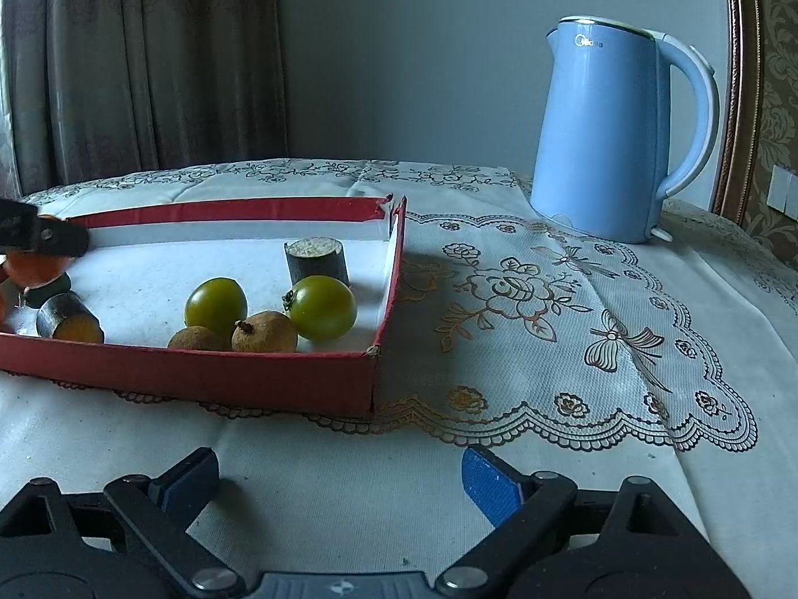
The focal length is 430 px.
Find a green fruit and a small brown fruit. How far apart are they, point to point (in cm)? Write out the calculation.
Green fruit: at (320, 304), depth ≈ 20.0 cm
Small brown fruit: at (270, 330), depth ≈ 18.9 cm
Difference in the image plane ≈ 2.6 cm
Depth difference = 20.0 − 18.9 = 1.1 cm
Straight-line distance = √(difference in the image plane² + depth difference²) = √(2.6² + 1.1²) = 2.8 cm
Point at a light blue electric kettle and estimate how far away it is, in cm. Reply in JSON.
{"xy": [602, 178], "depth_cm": 33.0}
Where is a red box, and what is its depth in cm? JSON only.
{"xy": [333, 384], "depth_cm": 16.7}
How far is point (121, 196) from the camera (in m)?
0.490
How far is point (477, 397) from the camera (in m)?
0.188
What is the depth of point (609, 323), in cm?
22.7
